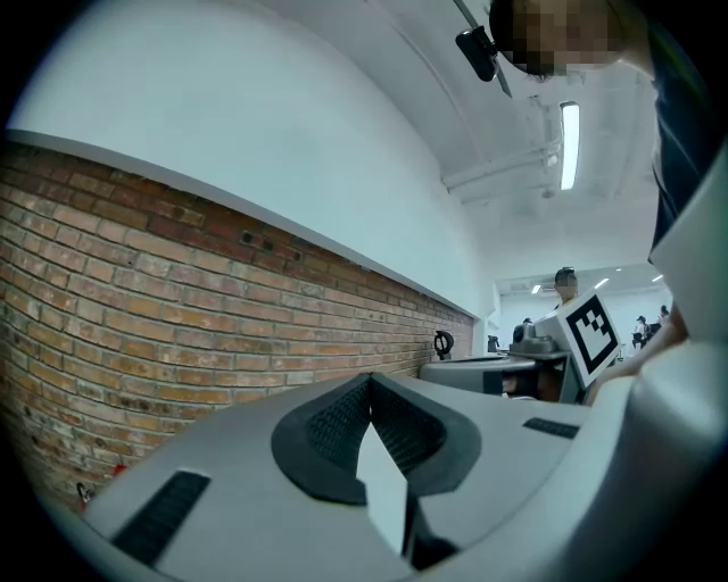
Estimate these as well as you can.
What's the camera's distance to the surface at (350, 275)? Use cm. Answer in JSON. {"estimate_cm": 81.1}
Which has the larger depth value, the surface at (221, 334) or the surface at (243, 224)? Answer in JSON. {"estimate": "surface at (243, 224)"}
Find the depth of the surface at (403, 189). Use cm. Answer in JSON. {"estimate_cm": 97.2}
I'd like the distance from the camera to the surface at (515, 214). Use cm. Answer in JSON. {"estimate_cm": 230.7}
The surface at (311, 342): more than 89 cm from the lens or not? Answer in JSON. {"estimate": false}
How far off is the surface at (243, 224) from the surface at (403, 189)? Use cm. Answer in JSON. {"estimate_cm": 90.4}
